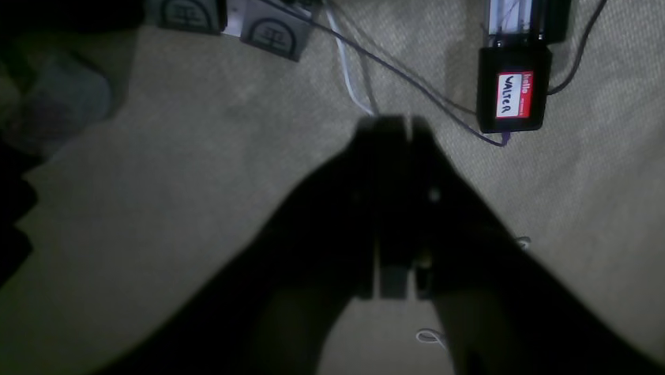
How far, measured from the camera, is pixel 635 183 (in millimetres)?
440

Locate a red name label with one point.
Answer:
(514, 92)

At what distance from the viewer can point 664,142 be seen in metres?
0.405

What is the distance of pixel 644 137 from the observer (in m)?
0.406

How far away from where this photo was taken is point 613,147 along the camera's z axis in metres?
0.419

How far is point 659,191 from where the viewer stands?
0.441 m
